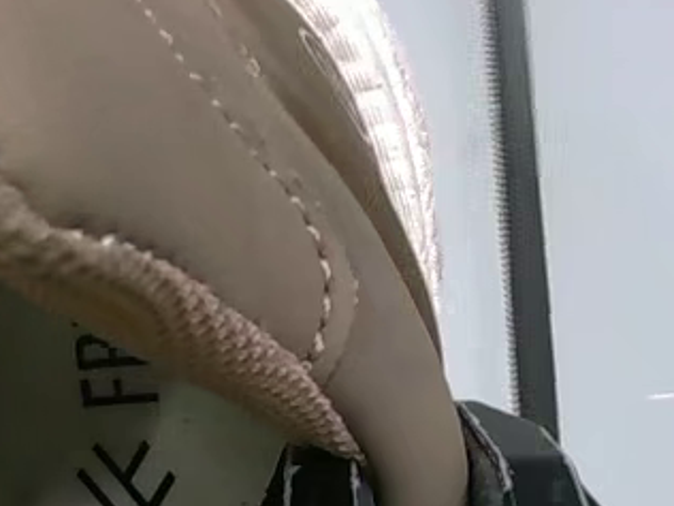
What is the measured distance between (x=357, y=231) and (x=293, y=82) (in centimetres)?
2.0

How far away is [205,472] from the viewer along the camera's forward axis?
0.113 m

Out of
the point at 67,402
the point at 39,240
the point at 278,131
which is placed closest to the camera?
the point at 39,240

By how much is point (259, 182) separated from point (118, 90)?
0.014 m

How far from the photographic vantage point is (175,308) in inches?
2.42

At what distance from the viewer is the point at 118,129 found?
62 millimetres

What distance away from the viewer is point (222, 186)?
0.225 feet

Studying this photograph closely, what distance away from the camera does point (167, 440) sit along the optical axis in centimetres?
11.5

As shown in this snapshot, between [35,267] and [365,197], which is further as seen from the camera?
[365,197]

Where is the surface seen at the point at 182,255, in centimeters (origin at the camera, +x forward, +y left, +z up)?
(6.2, 1.2, 0.0)

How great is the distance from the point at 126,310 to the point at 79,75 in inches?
0.68

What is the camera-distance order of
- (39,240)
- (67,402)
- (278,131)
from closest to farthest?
(39,240) < (278,131) < (67,402)

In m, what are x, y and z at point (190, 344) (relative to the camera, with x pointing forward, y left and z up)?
(0.064, 0.011, -0.007)

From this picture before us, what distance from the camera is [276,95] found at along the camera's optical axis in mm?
85

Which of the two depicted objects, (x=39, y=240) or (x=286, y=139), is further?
(x=286, y=139)

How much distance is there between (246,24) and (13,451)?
0.068 m

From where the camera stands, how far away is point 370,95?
118mm

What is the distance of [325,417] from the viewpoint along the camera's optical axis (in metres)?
0.072

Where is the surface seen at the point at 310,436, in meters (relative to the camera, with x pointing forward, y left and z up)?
(0.073, 0.003, -0.016)

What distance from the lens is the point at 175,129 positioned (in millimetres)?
67

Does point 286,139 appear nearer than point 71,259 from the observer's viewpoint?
No
